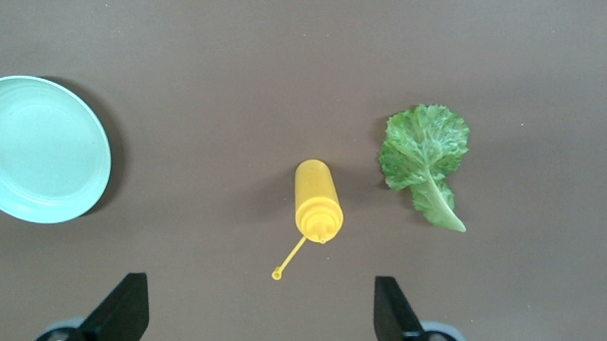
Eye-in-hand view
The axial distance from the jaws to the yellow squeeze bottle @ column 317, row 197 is 0.224 m.
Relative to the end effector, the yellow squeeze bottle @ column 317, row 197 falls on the right.
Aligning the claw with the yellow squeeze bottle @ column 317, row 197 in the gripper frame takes 0.041 m to the right and 0.020 m down.
